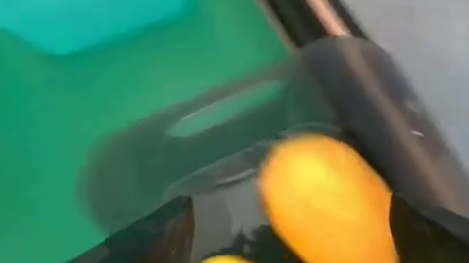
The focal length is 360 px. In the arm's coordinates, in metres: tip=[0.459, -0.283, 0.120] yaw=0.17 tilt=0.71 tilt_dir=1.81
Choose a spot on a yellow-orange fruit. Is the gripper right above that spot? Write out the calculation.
Yellow-orange fruit: at (328, 207)
Going straight down, the gripper lands at: (279, 247)
Gap right in the picture ≈ 0.024 m
Gap up in the picture ≈ 0.015 m
Picture right, in the arm's axes = (cos(yaw), sin(yaw)) = (cos(0.17), sin(0.17)) = (0.986, 0.169)
Picture up, in the arm's axes = (-sin(yaw), cos(yaw)) = (-0.169, 0.986)
Move = gap right · picture right + gap up · picture up = 0.024 · (0.986, 0.169) + 0.015 · (-0.169, 0.986) = (0.021, 0.019) m
New position = tip + move = (0.459, -0.283) + (0.021, 0.019) = (0.480, -0.264) m
Distance to move = √(0.021² + 0.019²) = 0.028 m
Lined up (within 0.02 m)? 0.028 ≥ 0.02, so no
